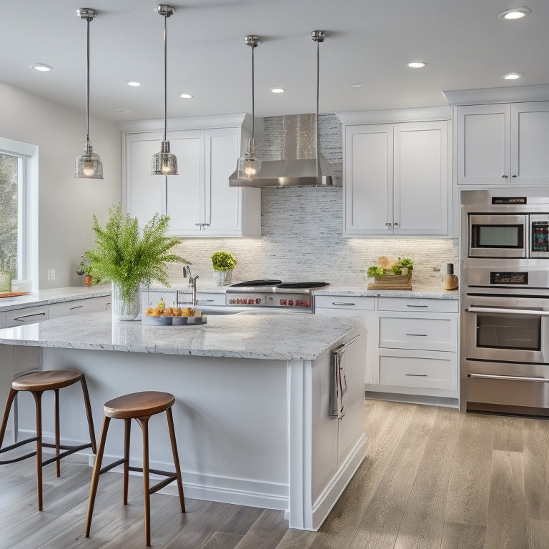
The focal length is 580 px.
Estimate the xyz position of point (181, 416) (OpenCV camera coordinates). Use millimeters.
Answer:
(-487, 746, 3068)

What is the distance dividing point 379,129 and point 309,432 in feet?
11.5

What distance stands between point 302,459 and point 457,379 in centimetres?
256

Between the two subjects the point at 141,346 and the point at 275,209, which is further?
the point at 275,209

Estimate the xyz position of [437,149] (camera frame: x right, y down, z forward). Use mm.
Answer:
(1454, -1111, 5195)

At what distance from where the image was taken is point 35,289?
5027 mm

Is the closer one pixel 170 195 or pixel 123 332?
pixel 123 332

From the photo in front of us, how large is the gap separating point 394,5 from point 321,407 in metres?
2.12

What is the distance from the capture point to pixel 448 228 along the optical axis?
16.9 ft

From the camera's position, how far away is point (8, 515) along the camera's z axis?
9.16 feet

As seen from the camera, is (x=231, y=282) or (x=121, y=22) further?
(x=231, y=282)

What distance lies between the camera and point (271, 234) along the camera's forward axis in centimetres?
604

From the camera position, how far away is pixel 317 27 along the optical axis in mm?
3387

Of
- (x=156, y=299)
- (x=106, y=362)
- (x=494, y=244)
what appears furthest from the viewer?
(x=156, y=299)

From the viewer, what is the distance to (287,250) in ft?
19.6

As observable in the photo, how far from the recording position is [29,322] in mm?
4184

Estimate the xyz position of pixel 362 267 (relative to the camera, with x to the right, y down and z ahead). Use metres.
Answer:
(0.86, -0.07, 5.74)

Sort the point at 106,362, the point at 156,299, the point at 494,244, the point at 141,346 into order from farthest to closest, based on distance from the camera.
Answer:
the point at 156,299
the point at 494,244
the point at 106,362
the point at 141,346

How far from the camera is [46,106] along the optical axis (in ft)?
16.5

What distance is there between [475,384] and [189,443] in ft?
8.63

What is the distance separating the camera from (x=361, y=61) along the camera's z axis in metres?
4.02

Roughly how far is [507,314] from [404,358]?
912 millimetres

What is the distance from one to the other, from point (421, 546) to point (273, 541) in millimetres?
646
